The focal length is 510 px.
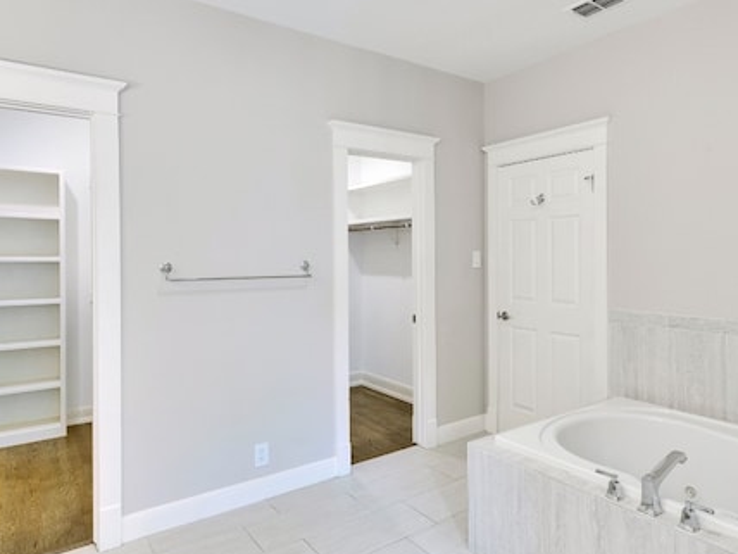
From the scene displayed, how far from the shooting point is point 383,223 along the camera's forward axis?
14.8ft

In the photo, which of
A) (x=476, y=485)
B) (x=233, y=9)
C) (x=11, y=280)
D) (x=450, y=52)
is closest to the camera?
(x=476, y=485)

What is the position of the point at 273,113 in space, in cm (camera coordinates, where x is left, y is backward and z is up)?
(52, -284, 90)

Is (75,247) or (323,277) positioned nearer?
(323,277)

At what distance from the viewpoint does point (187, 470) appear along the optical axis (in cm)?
267

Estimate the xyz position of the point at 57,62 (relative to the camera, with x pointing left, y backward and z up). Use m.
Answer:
(1.34, -2.32, 0.93)

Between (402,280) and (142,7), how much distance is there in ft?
9.43

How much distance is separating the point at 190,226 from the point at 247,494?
1433 mm

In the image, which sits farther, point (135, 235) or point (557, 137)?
point (557, 137)

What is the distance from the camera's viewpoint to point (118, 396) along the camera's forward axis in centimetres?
248

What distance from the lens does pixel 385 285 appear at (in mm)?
4866

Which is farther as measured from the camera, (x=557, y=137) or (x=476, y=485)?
(x=557, y=137)

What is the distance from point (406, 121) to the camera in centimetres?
334

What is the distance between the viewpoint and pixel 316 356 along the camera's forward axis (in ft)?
9.92

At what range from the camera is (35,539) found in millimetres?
2581

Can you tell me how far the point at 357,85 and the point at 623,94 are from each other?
5.13 ft

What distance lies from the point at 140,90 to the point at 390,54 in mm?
1512

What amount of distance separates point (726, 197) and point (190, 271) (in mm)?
2670

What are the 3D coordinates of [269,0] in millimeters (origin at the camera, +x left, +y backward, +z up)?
(487, -2565, 1384)

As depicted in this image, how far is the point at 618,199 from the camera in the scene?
9.25 ft

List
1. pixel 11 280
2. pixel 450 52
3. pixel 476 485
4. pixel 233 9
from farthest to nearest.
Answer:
pixel 11 280 > pixel 450 52 > pixel 233 9 > pixel 476 485

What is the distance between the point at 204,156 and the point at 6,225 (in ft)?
7.66

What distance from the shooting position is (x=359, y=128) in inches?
122
